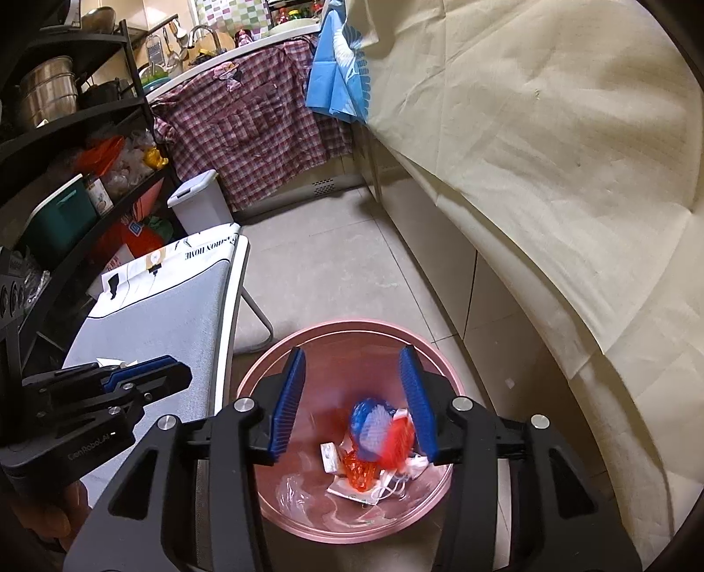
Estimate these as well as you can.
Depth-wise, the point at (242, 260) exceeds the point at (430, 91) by 230 mm.
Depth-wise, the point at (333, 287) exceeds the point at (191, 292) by 420 mm.
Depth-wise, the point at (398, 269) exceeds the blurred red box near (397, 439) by 459 mm.
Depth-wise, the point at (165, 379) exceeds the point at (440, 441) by 62 mm.
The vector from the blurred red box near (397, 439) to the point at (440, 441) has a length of 314 mm.
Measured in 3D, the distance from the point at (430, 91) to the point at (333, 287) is 643 mm.
